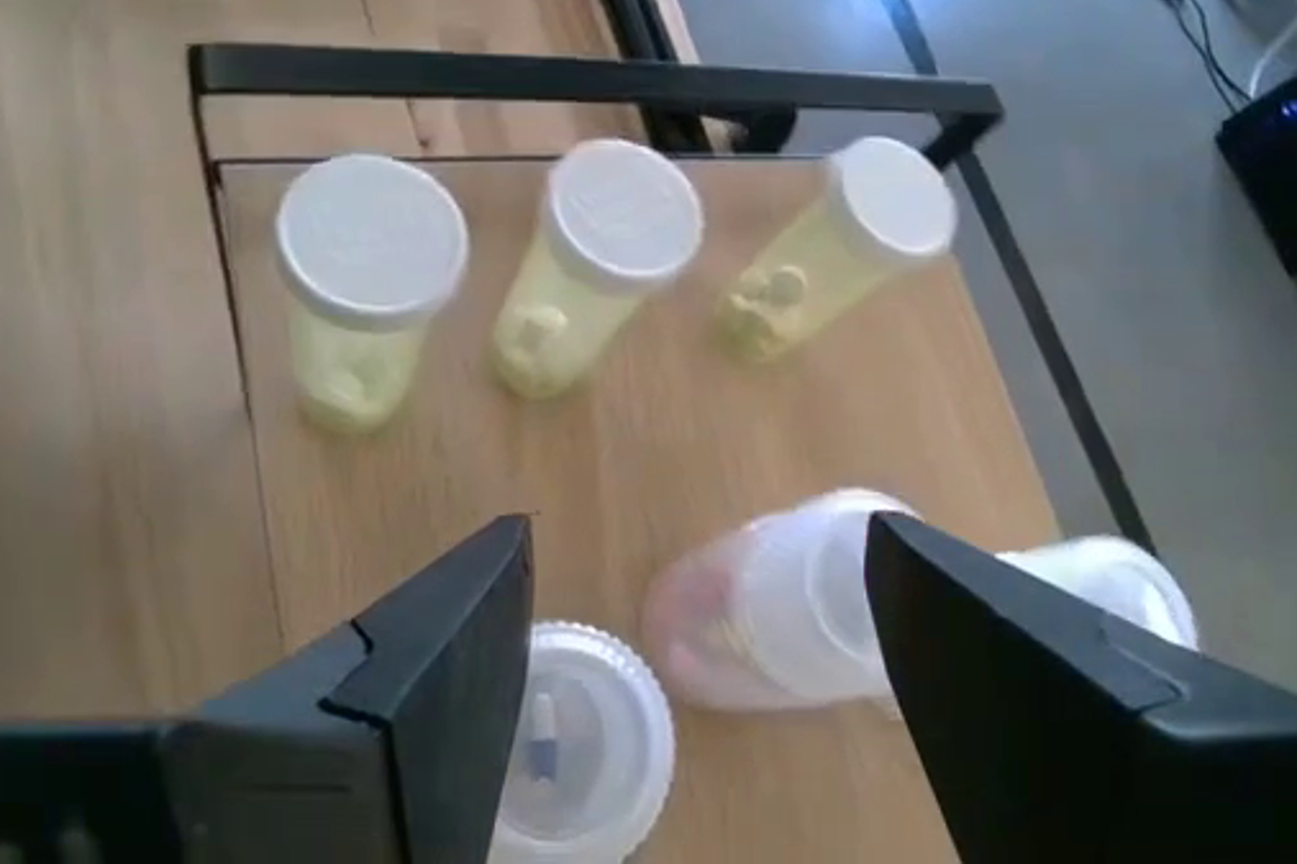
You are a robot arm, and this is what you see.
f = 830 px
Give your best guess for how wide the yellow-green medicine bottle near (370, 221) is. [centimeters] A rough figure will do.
The yellow-green medicine bottle near (370, 221) is roughly 2 cm across.
